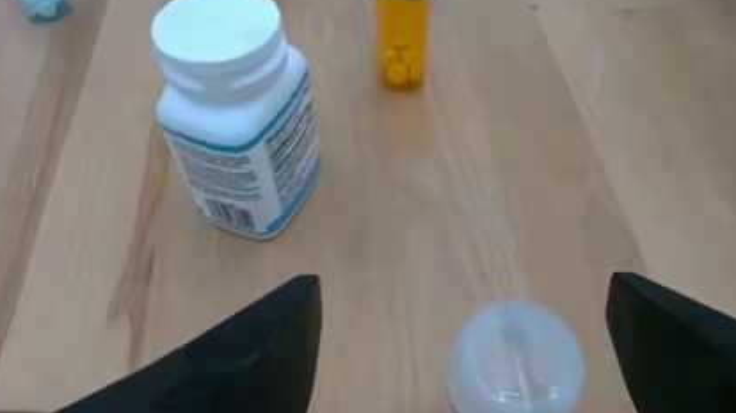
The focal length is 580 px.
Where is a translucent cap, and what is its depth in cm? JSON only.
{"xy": [514, 390], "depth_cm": 13.8}
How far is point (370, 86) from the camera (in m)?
0.281
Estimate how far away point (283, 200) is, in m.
0.218
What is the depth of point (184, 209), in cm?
23.6
